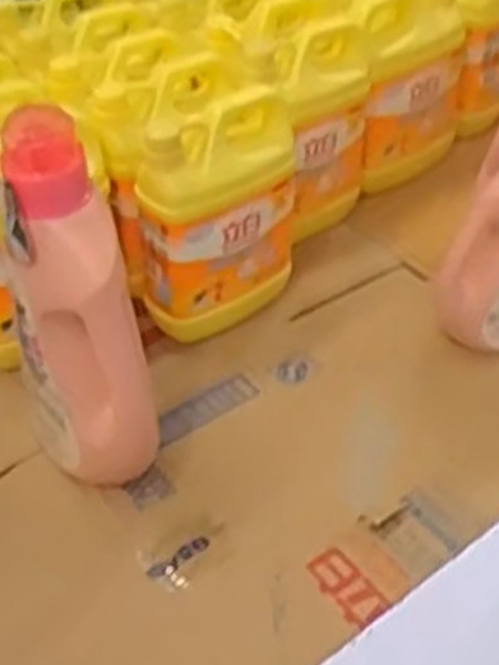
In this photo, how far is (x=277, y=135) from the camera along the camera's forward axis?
822 mm

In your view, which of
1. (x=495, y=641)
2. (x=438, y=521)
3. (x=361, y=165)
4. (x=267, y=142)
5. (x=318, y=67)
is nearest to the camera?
(x=495, y=641)

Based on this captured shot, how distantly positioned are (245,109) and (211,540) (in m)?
0.366

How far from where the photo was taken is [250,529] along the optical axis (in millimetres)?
738

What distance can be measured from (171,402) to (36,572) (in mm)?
192

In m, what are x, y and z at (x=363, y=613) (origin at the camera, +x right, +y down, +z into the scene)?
(0.084, 0.207, 0.692)

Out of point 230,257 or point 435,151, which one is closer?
point 230,257

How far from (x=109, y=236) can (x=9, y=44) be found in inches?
16.90

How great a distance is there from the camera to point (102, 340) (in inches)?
25.41

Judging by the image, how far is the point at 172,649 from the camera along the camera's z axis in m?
0.708

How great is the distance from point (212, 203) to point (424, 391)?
0.256m

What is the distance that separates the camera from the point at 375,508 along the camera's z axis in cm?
74.6

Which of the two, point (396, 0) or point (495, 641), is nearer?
point (495, 641)

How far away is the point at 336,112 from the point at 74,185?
379mm

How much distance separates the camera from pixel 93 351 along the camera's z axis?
650 mm

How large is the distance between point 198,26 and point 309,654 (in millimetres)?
620

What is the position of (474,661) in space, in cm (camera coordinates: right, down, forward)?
(15.7, 23.1, 66.1)

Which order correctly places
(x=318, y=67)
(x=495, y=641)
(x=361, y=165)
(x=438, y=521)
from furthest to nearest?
(x=361, y=165) > (x=318, y=67) > (x=438, y=521) > (x=495, y=641)

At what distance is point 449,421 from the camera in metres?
0.821

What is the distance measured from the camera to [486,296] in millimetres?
829

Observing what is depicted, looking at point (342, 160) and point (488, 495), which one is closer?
point (488, 495)

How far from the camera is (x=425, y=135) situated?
1064 millimetres

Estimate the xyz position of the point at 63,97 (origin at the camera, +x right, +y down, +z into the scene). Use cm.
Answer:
(-17.6, -22.2, 86.2)
